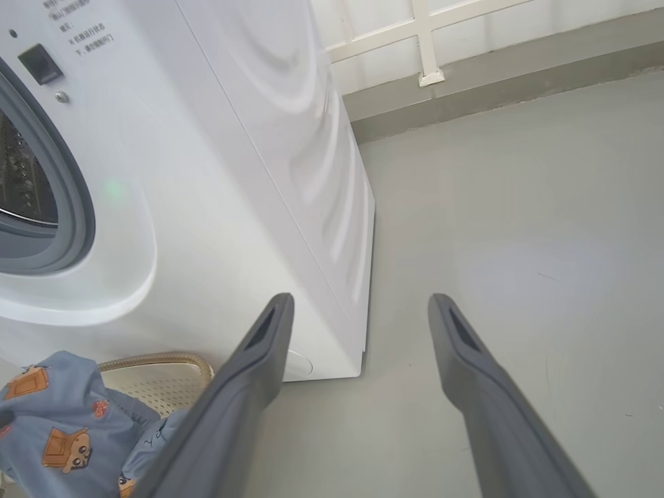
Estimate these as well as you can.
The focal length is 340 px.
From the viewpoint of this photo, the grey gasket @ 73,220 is 32.5 centimetres away.
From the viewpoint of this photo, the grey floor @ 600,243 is 47.2 centimetres away.
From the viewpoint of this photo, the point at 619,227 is 47.6 centimetres away.
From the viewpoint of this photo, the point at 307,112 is 40.3 centimetres away.
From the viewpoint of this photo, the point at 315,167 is 40.5 centimetres away.
